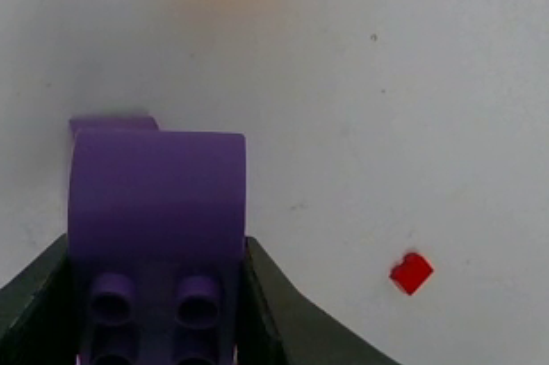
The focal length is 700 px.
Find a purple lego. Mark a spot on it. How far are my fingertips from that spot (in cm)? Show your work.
Where the fingertips would meet: pixel (158, 247), depth ≈ 14.9 cm
Purple lego: pixel (155, 194), depth ≈ 12.1 cm
Forward = object depth - fingertip depth = 12.1 - 14.9 = -2.8 cm
Right of the fingertips ≈ 0.1 cm
Down from the fingertips ≈ -1.2 cm
Distance = sqrt(forward^2 + right^2 + down^2) = sqrt((-2.8)^2 + 0.1^2 + (-1.2)^2) = 3.0 cm
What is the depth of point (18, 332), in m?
0.091
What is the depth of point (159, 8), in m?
0.261
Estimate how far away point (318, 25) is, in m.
0.280
